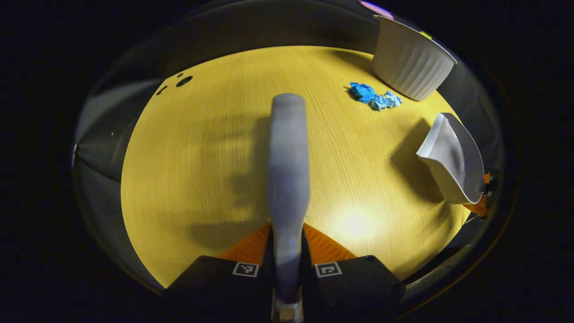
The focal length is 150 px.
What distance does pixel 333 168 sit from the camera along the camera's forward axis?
6.62 inches

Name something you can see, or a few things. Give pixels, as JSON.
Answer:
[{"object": "grey plastic broom", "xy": [289, 170]}]

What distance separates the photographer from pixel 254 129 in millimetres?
188

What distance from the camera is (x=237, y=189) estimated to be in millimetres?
158

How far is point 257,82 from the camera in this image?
0.230 metres

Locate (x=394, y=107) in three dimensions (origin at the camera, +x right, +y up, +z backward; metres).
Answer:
(0.224, 0.132, -0.211)

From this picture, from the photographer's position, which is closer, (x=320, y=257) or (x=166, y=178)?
(x=320, y=257)

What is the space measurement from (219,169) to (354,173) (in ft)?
0.556

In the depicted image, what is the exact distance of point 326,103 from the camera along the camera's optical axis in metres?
0.208

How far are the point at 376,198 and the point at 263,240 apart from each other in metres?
0.145

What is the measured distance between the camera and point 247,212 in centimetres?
14.8

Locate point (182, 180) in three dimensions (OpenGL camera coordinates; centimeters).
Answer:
(-14.5, -2.6, -16.2)

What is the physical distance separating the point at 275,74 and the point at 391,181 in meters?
0.303

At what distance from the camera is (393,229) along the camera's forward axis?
0.133m

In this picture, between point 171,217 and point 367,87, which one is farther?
point 367,87

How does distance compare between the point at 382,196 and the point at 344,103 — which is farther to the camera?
the point at 344,103

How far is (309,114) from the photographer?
0.199m

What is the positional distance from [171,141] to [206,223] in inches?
6.64
